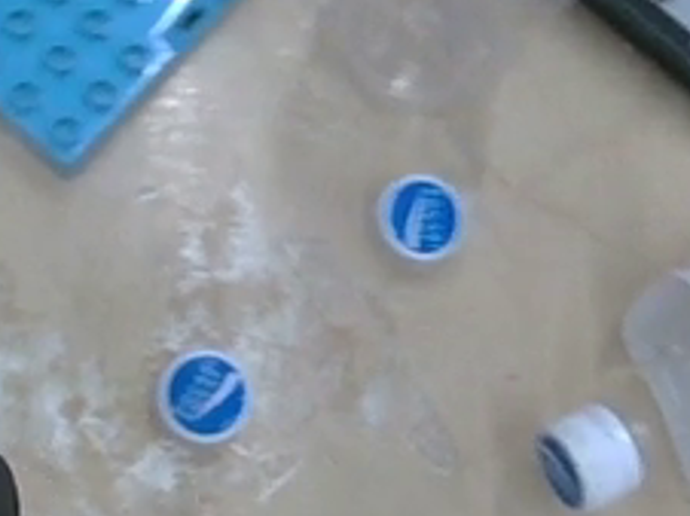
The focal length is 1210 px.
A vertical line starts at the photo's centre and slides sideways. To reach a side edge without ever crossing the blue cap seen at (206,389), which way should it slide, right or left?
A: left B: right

B

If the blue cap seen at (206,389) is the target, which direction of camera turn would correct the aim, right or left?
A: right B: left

B

